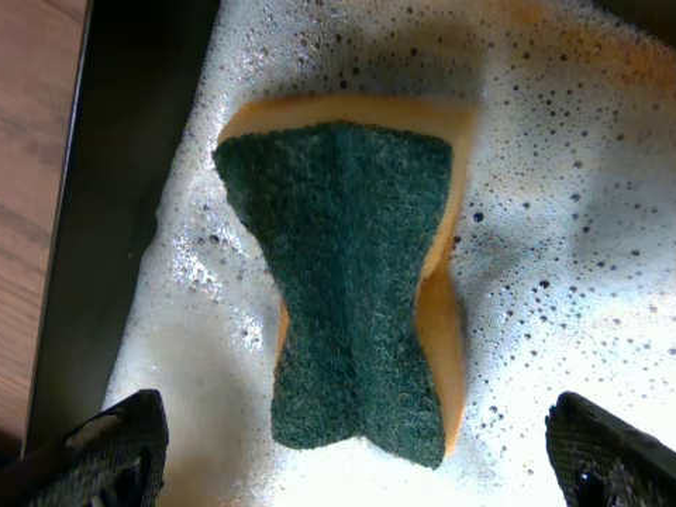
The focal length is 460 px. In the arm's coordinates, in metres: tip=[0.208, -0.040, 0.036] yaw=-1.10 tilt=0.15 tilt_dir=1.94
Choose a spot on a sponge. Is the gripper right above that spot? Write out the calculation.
Sponge: at (354, 282)
Going straight down, the gripper lands at: (361, 367)
Gap right in the picture ≈ -0.003 m
Gap up in the picture ≈ 0.023 m
Picture right, in the arm's axes = (cos(yaw), sin(yaw)) = (cos(-1.10), sin(-1.10)) = (0.454, -0.891)
Picture up, in the arm's axes = (-sin(yaw), cos(yaw)) = (0.891, 0.454)
Move = gap right × picture right + gap up × picture up = -0.003 × (0.454, -0.891) + 0.023 × (0.891, 0.454) = (0.019, 0.013) m
Target = tip + move = (0.208, -0.040) + (0.019, 0.013) = (0.227, -0.027) m
Distance to move = √(0.019² + 0.013²) = 0.023 m
Lined up (within 0.02 m)? 0.023 ≥ 0.02, so no
